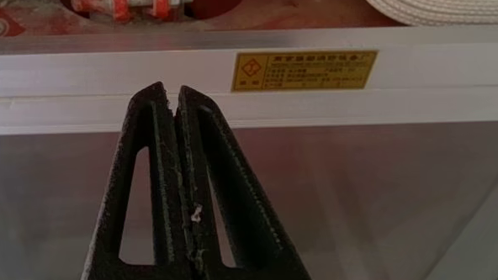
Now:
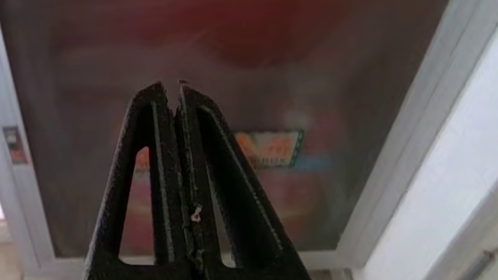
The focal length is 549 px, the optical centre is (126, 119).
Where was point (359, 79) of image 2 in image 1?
[441, 263]
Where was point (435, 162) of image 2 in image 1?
out of view
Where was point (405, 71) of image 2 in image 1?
out of view
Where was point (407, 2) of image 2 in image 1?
out of view
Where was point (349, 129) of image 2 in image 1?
out of view
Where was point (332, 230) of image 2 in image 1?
out of view
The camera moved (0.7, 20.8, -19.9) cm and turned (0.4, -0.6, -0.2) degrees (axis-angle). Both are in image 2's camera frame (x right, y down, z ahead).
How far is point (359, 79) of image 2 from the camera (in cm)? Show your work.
Match in image 1: (441, 263)
Lens distortion: small
With the camera's turn undone = (441, 263) rotated by (-0.4, 0.6, 0.2) degrees = (449, 269)
Parallax in y = 269 - 79 = 190 px
Pixels from centre = 269 - 119 = 150 px
Depth = (focal length * move down - pixels from centre * move ahead) / parallax = (549 * 20.8 - 150 * (-19.9)) / 190 = (11419.2 - (-2985)) / 190 = 14404.2 / 190 = 75.8 cm
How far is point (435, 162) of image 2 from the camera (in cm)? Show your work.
Match in image 1: out of view, so can't triangulate
Depth by eye ≈ 84.0 cm
